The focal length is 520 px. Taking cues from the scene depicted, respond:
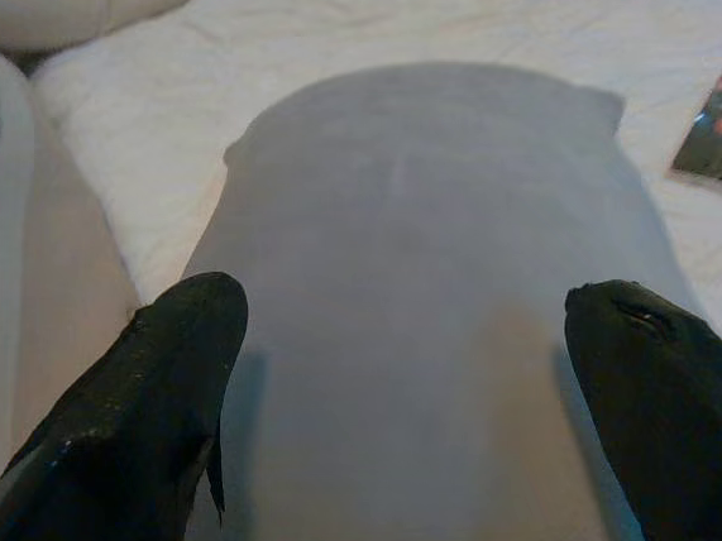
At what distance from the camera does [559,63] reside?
499 millimetres

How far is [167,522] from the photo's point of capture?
0.227 ft

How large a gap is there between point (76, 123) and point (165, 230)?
0.305m

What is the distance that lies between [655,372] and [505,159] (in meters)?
0.162

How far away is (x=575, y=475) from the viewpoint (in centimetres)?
9.9

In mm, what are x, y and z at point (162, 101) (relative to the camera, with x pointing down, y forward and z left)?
(-208, 633, 245)

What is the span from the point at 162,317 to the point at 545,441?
7.7 cm

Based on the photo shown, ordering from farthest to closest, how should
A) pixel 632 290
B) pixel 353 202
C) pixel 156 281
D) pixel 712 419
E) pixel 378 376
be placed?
pixel 156 281, pixel 353 202, pixel 378 376, pixel 632 290, pixel 712 419

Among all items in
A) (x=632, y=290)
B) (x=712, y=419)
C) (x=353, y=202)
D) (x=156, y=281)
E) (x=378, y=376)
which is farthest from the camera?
(x=156, y=281)

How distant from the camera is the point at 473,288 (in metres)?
0.152

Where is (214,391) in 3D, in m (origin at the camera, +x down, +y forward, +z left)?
(0.019, 0.083, 0.023)

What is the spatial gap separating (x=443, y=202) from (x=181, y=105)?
1.697 feet

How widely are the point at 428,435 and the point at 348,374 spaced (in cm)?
2.4

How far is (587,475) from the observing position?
0.321ft

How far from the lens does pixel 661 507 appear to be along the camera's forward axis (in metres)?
0.073

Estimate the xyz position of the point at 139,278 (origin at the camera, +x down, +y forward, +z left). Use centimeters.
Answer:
(0.7, 41.4, 17.7)

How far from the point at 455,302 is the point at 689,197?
0.941 ft

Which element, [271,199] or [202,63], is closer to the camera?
[271,199]

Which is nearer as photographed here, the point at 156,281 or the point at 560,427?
the point at 560,427

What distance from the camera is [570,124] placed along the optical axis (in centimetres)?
26.9

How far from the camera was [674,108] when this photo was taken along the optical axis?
41.2 cm

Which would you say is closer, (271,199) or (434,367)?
(434,367)

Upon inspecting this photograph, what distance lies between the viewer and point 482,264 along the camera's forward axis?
0.162 metres
